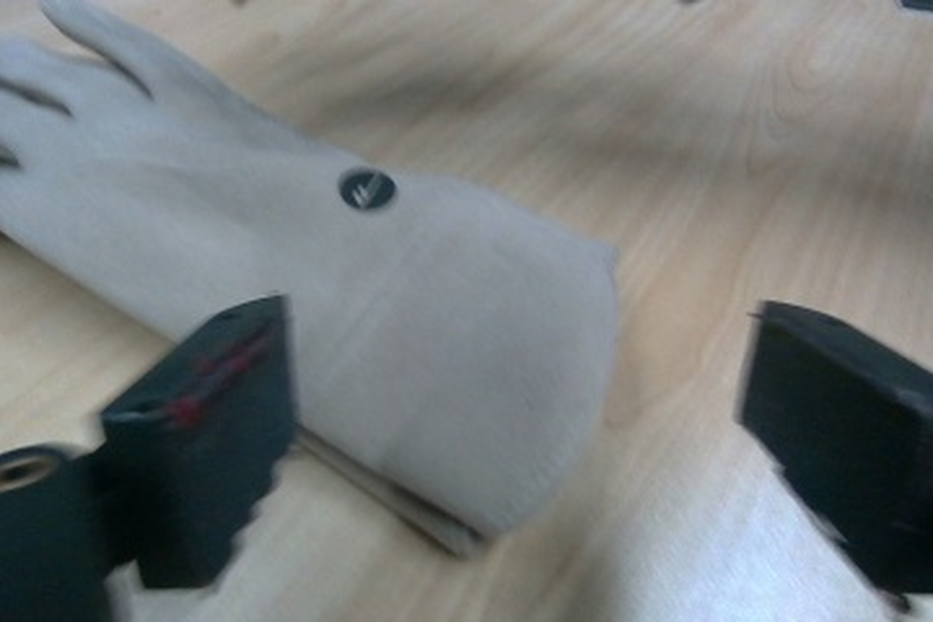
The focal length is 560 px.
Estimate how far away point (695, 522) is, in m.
0.13
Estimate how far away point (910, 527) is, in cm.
6.5
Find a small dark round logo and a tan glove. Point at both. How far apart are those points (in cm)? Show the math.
Small dark round logo: pixel (366, 190), depth ≈ 16.3 cm
Tan glove: pixel (345, 299), depth ≈ 14.3 cm
Gap across the image ≈ 3.2 cm
Depth gap = 16.3 - 14.3 = 2.0 cm
Distance = sqrt(gap across the image^2 + depth gap^2) = sqrt(3.2^2 + 2.0^2) = 3.8 cm
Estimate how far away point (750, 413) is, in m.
0.09
